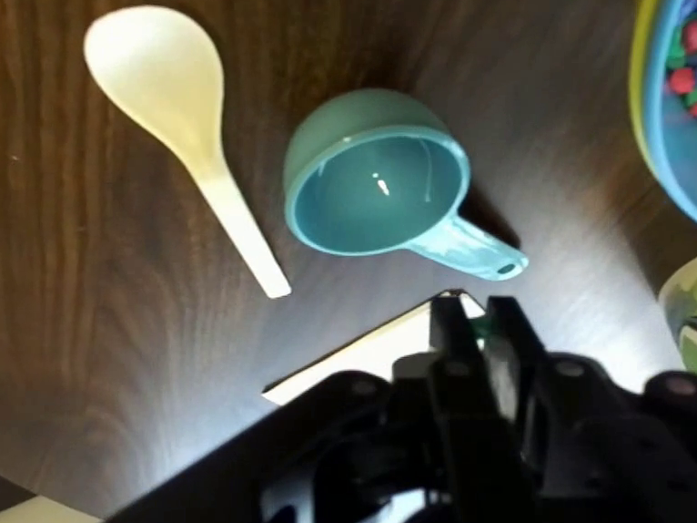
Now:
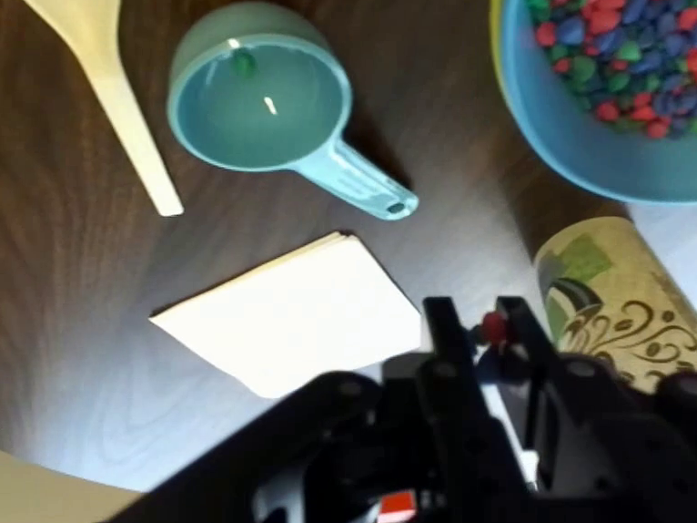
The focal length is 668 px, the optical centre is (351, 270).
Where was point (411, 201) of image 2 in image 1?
[523, 260]
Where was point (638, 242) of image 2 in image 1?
out of view
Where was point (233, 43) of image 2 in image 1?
[348, 140]
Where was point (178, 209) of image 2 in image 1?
[286, 290]
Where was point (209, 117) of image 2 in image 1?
[325, 211]
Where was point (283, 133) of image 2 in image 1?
[398, 216]
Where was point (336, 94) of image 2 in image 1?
[454, 173]
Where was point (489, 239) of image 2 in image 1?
[607, 281]
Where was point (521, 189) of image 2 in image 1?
[642, 227]
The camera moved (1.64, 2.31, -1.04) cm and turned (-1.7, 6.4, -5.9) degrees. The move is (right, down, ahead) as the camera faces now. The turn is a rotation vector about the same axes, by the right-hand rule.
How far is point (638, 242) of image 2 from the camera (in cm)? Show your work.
Match in image 1: out of view, so can't triangulate
Estimated depth: about 34.6 cm
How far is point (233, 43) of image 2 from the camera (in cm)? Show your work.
Match in image 1: (348, 140)
Lens distortion: small
Without the rotation = (348, 140) rotated by (1.7, -6.4, 5.9) degrees = (288, 115)
Disparity in y = 115 - 43 = 72 px
Pixels from centre = 115 - 270 = -155 px
Depth = (focal length * move down - pixels from centre * move ahead) / disparity = (668 * 2.31 - (-155) * (-1.04)) / 72 = (1543.08 - 161.2) / 72 = 1381.88 / 72 = 19.2 cm
